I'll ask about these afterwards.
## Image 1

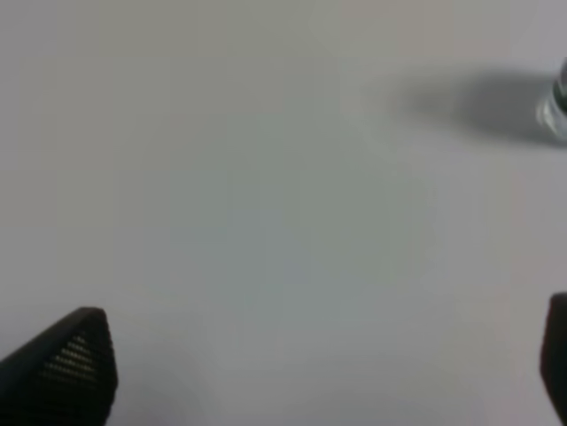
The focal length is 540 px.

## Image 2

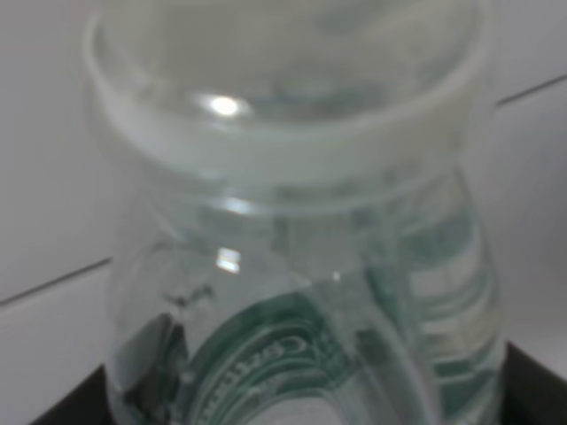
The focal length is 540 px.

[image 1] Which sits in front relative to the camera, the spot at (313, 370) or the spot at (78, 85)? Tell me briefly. The closer one is the spot at (313, 370).
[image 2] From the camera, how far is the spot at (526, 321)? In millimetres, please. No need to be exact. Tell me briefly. Roughly 283mm from the viewpoint.
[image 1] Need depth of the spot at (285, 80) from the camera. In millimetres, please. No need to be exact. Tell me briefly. The spot at (285, 80) sits about 422mm away.
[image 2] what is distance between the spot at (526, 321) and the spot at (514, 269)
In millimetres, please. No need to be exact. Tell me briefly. Around 29mm, point to point.
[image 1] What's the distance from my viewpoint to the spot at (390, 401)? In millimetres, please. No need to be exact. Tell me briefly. Depth: 306mm.
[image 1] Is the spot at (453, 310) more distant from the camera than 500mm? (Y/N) N.
